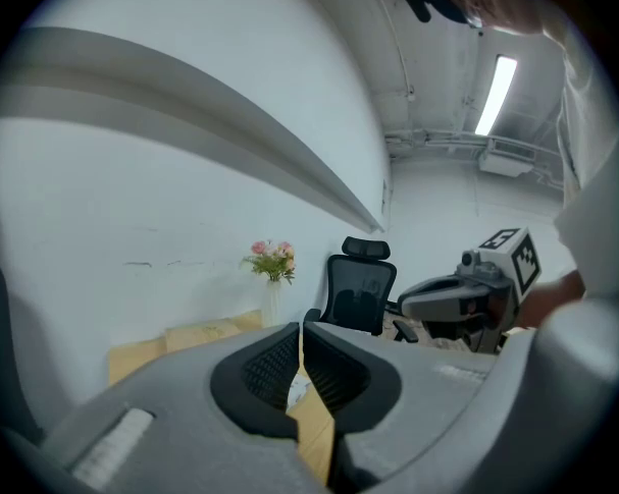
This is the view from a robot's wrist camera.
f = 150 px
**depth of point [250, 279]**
Seen from the camera, point [250, 279] lies at a depth of 24.6 inches.

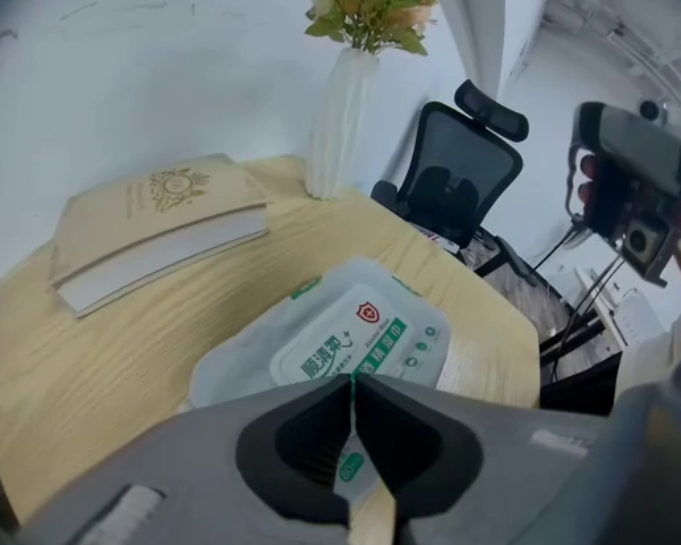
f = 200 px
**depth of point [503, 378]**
Seen from the camera, point [503, 378] lies at a depth of 7.1 inches.

